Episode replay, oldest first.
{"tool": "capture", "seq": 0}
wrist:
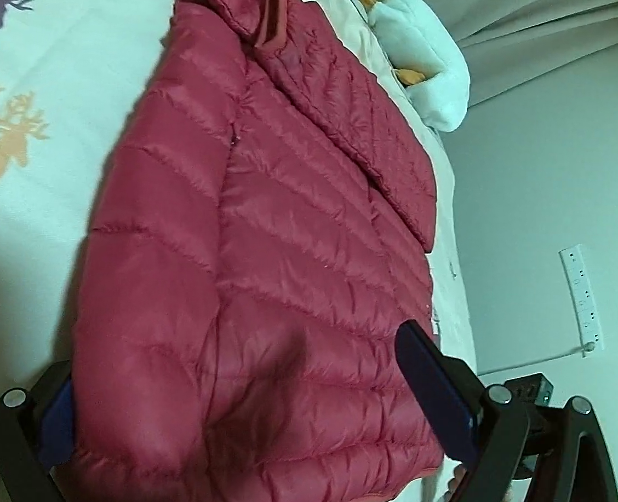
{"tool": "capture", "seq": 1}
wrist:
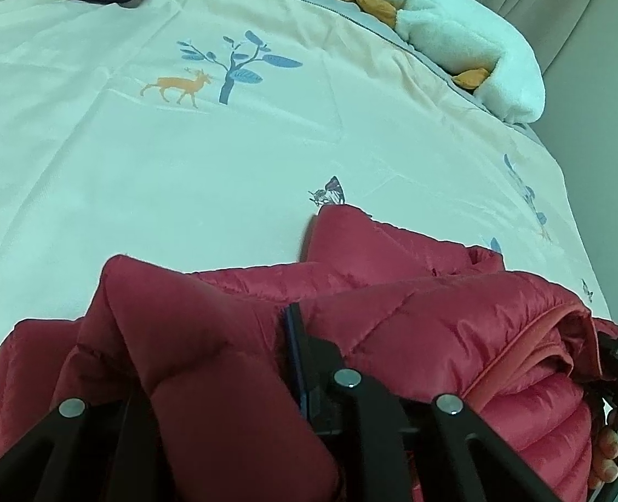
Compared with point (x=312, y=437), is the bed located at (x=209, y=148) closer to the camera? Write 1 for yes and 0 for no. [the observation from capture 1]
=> 0
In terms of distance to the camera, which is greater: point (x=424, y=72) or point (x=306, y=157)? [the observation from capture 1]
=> point (x=424, y=72)
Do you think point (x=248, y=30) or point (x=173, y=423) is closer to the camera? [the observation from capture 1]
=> point (x=173, y=423)
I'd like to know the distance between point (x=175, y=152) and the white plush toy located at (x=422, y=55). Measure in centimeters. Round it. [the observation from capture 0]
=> about 88 cm
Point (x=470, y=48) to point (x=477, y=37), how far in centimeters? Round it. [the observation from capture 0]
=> about 7 cm
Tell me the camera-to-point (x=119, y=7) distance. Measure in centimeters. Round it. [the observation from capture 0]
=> about 14 cm
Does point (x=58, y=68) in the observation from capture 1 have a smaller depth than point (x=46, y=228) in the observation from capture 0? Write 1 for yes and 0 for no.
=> 0
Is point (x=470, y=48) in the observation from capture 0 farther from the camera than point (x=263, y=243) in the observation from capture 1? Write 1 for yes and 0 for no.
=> 1
